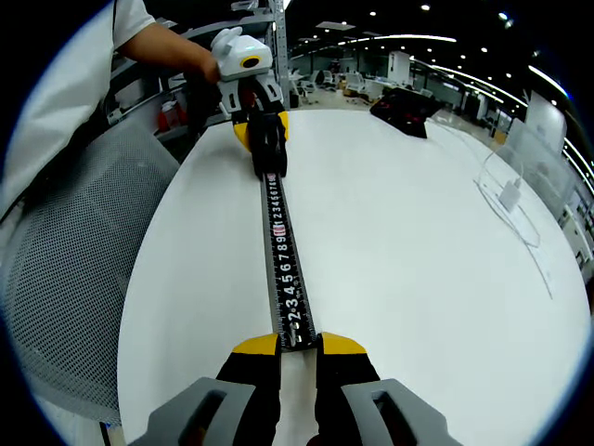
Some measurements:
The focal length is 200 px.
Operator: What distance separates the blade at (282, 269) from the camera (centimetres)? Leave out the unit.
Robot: 15
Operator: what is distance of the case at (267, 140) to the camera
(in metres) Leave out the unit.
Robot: 0.23
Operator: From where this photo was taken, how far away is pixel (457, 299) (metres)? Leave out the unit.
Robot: 0.13
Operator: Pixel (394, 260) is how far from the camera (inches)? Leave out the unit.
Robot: 7
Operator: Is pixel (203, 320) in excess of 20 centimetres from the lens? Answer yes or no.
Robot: No
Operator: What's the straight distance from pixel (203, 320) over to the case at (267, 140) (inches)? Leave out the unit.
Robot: 9
